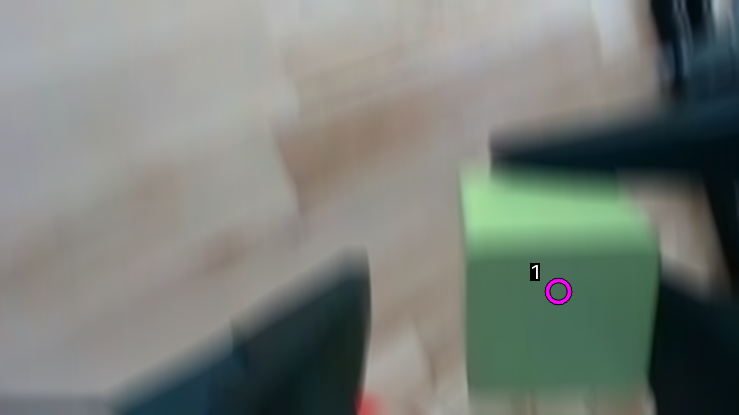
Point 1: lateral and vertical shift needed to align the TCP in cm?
Right 0.6 cm, up 0.8 cm
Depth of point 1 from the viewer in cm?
9.5 cm
